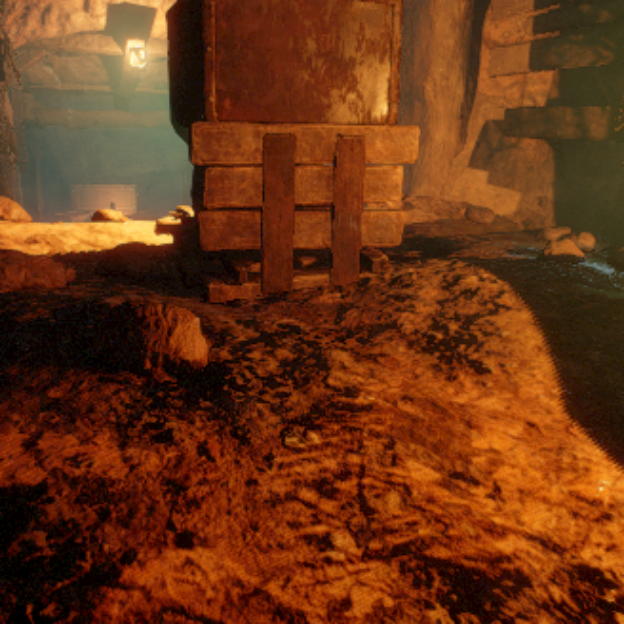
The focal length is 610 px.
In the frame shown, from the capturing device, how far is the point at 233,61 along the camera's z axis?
9.10 ft

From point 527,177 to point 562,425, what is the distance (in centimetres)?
357

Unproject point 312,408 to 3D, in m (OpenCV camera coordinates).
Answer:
(0.01, 0.27, 1.89)

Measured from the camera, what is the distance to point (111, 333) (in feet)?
6.62

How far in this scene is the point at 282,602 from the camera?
1.29 metres

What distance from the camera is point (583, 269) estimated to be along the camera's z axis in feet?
11.1

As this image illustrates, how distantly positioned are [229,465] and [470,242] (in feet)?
10.9

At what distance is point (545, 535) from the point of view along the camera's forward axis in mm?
1489

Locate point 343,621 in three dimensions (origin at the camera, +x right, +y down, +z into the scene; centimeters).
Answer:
(6, 58, 125)

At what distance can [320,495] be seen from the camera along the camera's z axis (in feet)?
5.13

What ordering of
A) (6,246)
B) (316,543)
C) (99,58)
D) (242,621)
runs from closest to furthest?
(242,621)
(316,543)
(6,246)
(99,58)

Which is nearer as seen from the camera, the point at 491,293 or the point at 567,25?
the point at 491,293

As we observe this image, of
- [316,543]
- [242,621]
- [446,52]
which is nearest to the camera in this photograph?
[242,621]

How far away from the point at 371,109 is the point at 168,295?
142 cm

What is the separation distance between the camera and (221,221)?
9.55ft

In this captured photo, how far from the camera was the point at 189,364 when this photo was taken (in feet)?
6.55

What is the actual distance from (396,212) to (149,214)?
18213mm

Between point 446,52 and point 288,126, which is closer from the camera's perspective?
point 288,126

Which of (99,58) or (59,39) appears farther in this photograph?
(99,58)

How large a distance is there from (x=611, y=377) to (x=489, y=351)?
0.43 meters

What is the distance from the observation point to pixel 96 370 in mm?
1980

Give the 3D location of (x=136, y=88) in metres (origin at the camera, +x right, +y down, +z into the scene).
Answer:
(-3.56, -4.59, 12.03)

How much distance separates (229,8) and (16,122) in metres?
9.95
